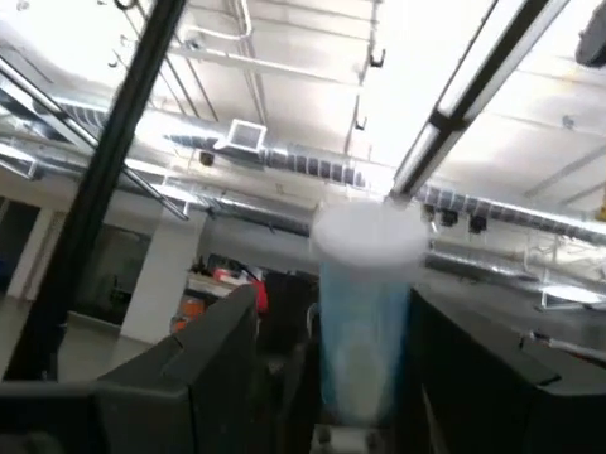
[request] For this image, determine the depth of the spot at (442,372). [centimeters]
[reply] 8.5 cm.
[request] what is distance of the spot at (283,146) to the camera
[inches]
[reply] 156.2 in.
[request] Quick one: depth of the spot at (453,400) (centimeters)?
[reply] 8.1 cm.
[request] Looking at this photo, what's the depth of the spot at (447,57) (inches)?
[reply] 103.9 in.
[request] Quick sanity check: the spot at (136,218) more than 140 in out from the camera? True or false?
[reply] True.
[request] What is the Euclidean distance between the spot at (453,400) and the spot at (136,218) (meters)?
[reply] 5.675 m.
